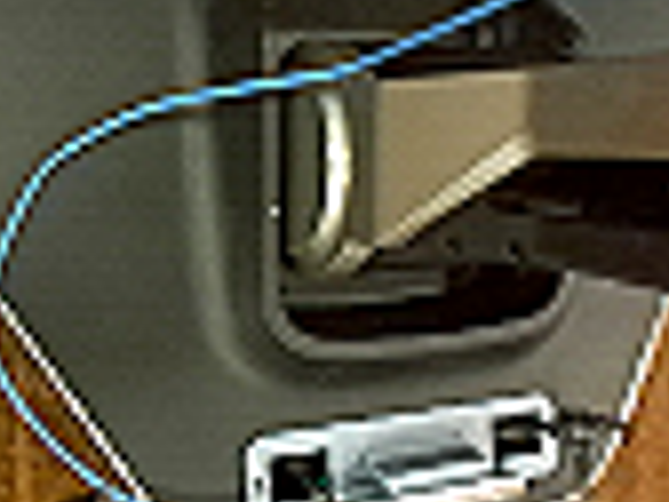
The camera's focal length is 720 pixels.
Prompt: What depth would a depth sensor at the camera report for point column 258, row 314? Tell me briefly.
Response: Looks like 40.6 cm.

Prompt: What depth would a depth sensor at the camera report for point column 11, row 450? Tell me briefly.
Response: Looks like 67.0 cm.

Prompt: What depth would a depth sensor at the camera report for point column 27, row 27? Tell me briefly.
Response: Looks like 35.4 cm.

